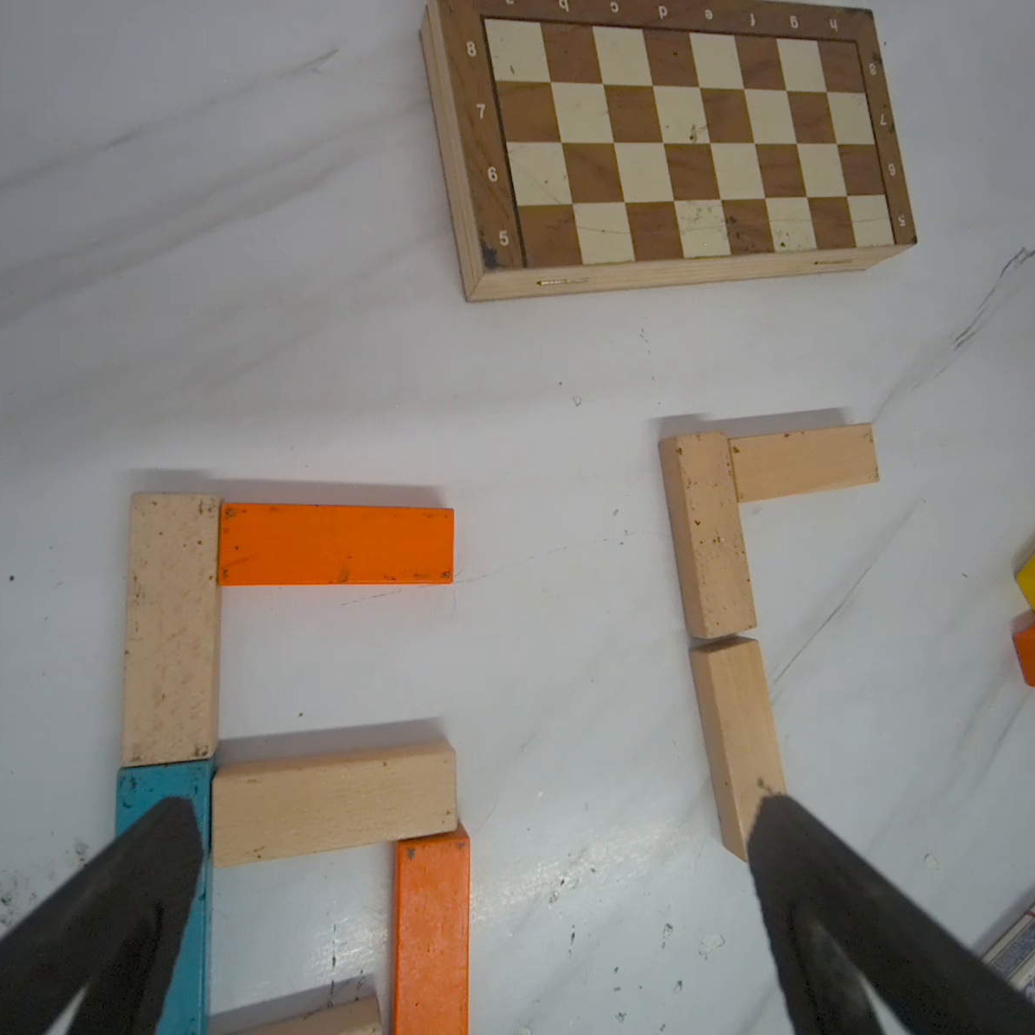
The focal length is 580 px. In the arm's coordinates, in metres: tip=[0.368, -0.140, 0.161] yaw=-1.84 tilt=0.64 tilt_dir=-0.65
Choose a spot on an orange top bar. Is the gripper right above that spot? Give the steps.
Orange top bar: at (430, 860)
Going straight down, the gripper lands at: (380, 681)
Gap right in the image ≈ 0.019 m
Gap up in the image ≈ -0.061 m
Image right, in the arm's axes = (cos(yaw), sin(yaw)) = (cos(-1.84), sin(-1.84)) = (-0.266, -0.964)
Image up, in the arm's axes = (-sin(yaw), cos(yaw)) = (0.964, -0.266)
Move = gap right × image right + gap up × image up = 0.019 × (-0.266, -0.964) + (-0.061) × (0.964, -0.266) = (-0.064, -0.002) m
Target = tip + move = (0.368, -0.140) + (-0.064, -0.002) = (0.304, -0.142) m
Length of the move = √((-0.064)² + (-0.002)²) = 0.064 m
Lined up (within 0.02 m)? 0.064 ≥ 0.02, so no
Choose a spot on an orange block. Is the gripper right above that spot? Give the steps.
Orange block: at (287, 544)
Going straight down, the gripper lands at: (380, 681)
Gap right in the image ≈ -0.037 m
Gap up in the image ≈ 0.052 m
Image right, in the arm's axes = (cos(yaw), sin(yaw)) = (cos(-1.84), sin(-1.84)) = (-0.266, -0.964)
Image up, in the arm's axes = (-sin(yaw), cos(yaw)) = (0.964, -0.266)
Move = gap right × image right + gap up × image up = -0.037 × (-0.266, -0.964) + 0.052 × (0.964, -0.266) = (0.060, 0.022) m
Target = tip + move = (0.368, -0.140) + (0.060, 0.022) = (0.428, -0.118) m
Length of the move = √(0.060² + 0.022²) = 0.064 m
Lined up (within 0.02 m)? 0.064 ≥ 0.02, so no
